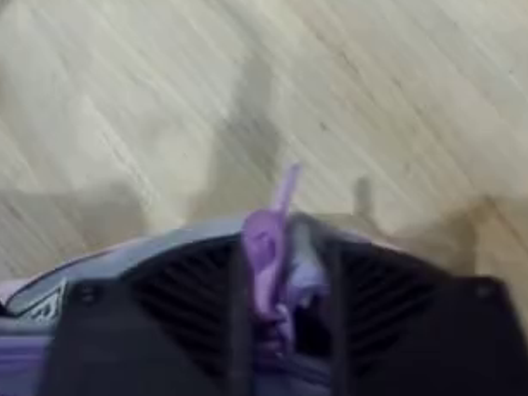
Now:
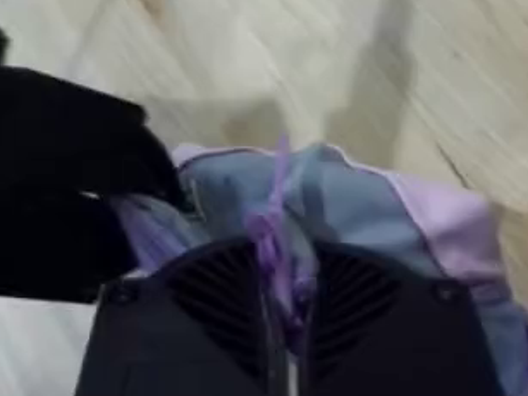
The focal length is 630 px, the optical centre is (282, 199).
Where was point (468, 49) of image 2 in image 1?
[335, 117]
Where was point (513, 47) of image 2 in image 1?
[384, 112]
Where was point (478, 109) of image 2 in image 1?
[352, 186]
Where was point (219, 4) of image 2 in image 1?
[60, 80]
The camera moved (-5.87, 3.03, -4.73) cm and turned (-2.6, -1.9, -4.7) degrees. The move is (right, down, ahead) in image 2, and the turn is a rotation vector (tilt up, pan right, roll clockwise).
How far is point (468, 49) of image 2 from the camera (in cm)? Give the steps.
Match in image 1: (335, 117)
Lens distortion: small
Without the rotation = (335, 117) rotated by (2.6, 1.9, 4.7) degrees = (364, 93)
Parallax in x = 364 - 468 = -104 px
Pixels from centre = 364 - 282 = 82 px
Depth = (focal length * move right - pixels from centre * move ahead) / parallax = (630 * (-5.87) - 82 * (-4.73)) / (-104) = (-3698.1 - (-387.86)) / (-104) = -3310.24 / (-104) = 31.8 cm
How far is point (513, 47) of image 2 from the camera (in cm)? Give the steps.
Match in image 1: (384, 112)
Lens distortion: small
Without the rotation = (384, 112) rotated by (2.6, 1.9, 4.7) degrees = (414, 92)
Parallax in x = 414 - 513 = -99 px
Pixels from centre = 414 - 282 = 132 px
Depth = (focal length * move right - pixels from centre * move ahead) / parallax = (630 * (-5.87) - 132 * (-4.73)) / (-99) = (-3698.1 - (-624.36)) / (-99) = -3073.74 / (-99) = 31.0 cm
